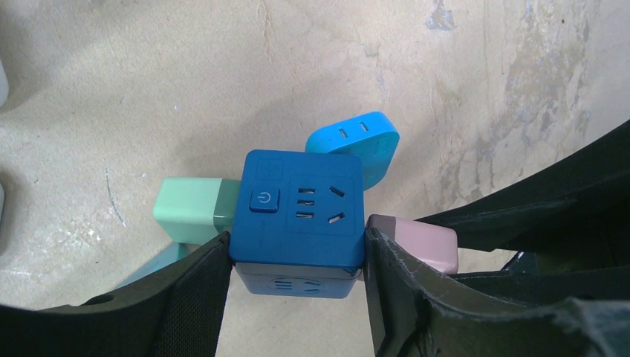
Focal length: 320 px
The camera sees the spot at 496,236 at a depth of 161 millimeters.
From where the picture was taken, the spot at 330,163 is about 158 millimeters away.
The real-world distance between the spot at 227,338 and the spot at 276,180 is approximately 138 millimeters.
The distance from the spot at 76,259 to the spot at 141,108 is 95 millimeters.
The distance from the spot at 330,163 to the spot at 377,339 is 81 millimeters.
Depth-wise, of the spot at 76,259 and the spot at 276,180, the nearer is the spot at 276,180.
